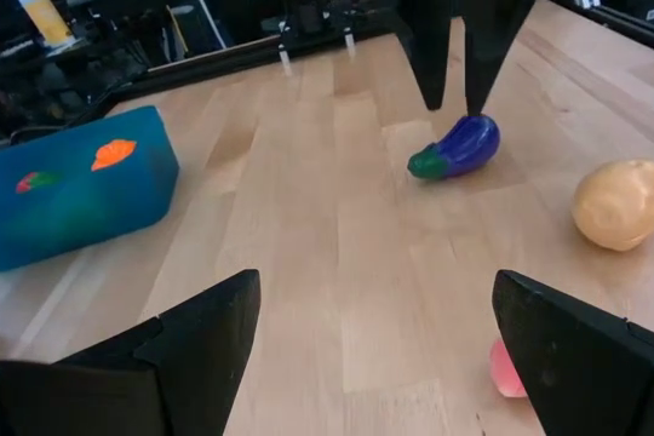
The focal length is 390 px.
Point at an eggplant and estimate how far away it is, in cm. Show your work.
Location: (454, 156)
Edge pixels: (424, 179), (495, 123)
Apparent size = sqrt((495 - 424)^2 + (179 - 123)^2) = 90 px
Actual size ≈ 6.6 cm
Depth = focal length * actual size / apparent size = 390 * 6.6 / 90 = 28.6 cm
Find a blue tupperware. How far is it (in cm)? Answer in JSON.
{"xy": [16, 229], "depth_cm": 31.9}
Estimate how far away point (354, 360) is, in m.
0.205
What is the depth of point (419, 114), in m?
0.391
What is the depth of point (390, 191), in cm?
30.7
